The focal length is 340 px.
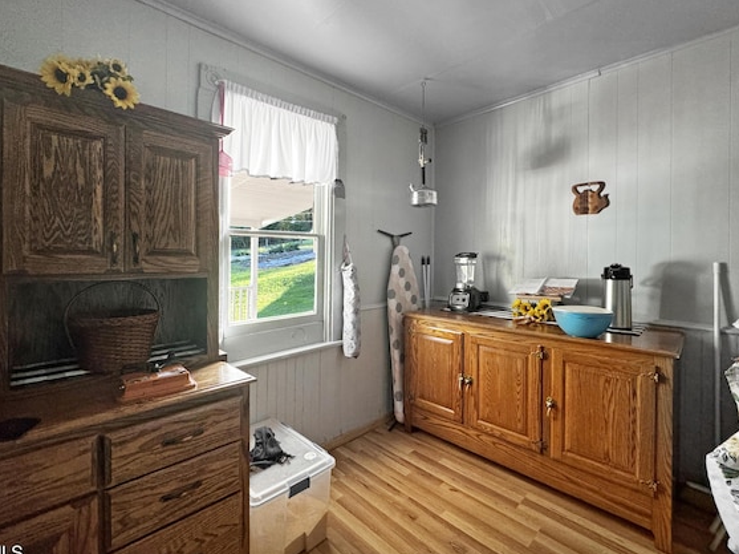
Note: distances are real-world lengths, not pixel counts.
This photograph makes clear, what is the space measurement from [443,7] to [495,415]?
229cm

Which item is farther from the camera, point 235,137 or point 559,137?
point 559,137

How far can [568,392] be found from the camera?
1930 millimetres

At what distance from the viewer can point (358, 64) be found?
6.95ft

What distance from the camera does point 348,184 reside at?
2.47 meters

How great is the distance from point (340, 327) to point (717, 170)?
2391 millimetres

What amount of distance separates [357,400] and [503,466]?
1.04 metres

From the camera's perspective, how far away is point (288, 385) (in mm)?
2155

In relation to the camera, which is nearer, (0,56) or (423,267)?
(0,56)

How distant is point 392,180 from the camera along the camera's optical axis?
2.80m

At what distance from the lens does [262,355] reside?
2032 millimetres

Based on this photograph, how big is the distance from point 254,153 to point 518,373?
201 centimetres

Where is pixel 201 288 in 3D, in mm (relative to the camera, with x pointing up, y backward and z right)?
(-52, -1574, -799)

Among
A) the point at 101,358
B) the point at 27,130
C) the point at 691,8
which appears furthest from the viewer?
the point at 691,8

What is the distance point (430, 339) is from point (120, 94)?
2.20m

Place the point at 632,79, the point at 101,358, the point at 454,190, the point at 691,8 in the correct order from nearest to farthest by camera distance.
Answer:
1. the point at 101,358
2. the point at 691,8
3. the point at 632,79
4. the point at 454,190

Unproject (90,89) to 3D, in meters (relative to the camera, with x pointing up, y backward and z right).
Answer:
(0.65, -1.11, -0.97)

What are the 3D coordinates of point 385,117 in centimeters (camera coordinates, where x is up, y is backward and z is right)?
(129, -271, 12)

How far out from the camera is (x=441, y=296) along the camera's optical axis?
3.20 m

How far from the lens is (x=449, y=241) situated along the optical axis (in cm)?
311

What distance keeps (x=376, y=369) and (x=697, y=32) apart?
2.83m

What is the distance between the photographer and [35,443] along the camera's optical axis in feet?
2.98

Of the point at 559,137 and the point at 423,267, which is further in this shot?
the point at 423,267
